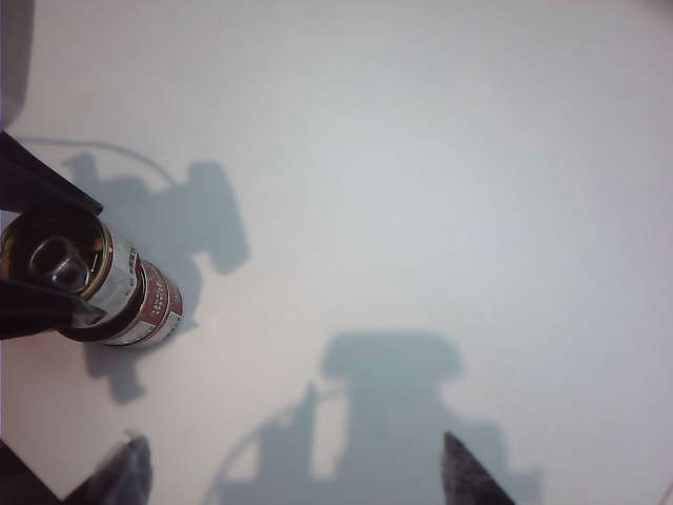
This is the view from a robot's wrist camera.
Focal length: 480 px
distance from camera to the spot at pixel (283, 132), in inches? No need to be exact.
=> around 15 in
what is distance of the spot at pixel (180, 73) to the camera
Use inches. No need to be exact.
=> around 15 in
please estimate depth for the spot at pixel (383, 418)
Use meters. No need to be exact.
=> around 0.32 m
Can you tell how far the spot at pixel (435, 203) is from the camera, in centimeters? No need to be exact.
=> around 36 cm
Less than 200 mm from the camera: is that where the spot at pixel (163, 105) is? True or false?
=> false
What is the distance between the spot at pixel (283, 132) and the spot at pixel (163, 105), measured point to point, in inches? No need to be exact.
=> around 4 in
